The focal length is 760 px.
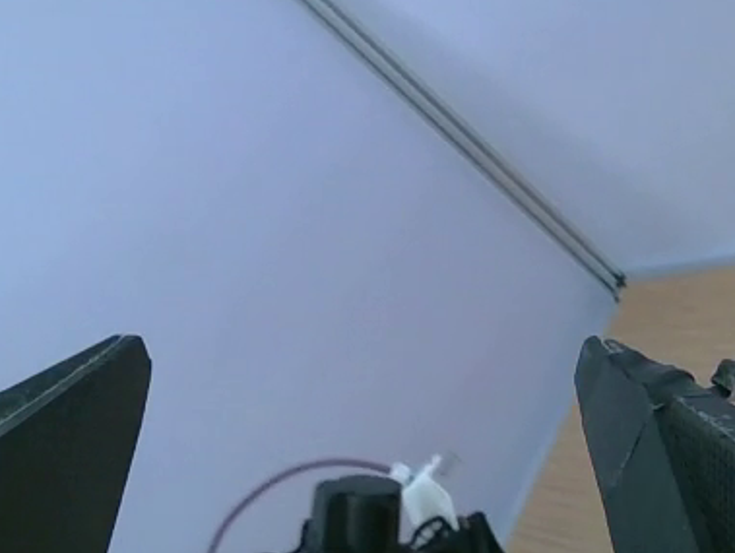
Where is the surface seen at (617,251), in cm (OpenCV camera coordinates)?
(38.5, -3.9, 116.4)

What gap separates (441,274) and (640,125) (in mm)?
335

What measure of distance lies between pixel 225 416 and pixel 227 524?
12.8 cm

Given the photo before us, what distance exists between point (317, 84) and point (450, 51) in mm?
186

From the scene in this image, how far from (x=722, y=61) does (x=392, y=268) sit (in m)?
0.480

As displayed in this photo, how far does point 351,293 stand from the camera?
3.343ft

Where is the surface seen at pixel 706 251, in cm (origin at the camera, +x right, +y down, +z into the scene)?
(47.1, -3.5, 104.7)

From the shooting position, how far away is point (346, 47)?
3.481 ft

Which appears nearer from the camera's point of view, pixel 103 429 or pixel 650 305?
pixel 103 429

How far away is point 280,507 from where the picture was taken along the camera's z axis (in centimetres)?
94.1

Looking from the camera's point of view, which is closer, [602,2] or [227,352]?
[602,2]

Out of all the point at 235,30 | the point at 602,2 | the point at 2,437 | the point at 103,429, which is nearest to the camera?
the point at 2,437

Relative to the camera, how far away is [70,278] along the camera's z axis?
2.855 ft

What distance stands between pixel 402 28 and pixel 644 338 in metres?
0.538

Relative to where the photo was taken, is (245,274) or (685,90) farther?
(245,274)

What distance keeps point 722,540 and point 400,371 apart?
94.9 cm

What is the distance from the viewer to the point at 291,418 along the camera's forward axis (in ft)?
3.152

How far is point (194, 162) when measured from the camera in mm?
950

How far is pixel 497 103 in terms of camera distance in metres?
1.032

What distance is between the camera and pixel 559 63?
0.912m

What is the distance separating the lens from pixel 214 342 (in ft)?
3.056

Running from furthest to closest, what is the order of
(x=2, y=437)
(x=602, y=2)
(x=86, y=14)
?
(x=86, y=14)
(x=602, y=2)
(x=2, y=437)

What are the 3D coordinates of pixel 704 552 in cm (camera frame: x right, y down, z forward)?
(4.3, 3.5, 9.5)
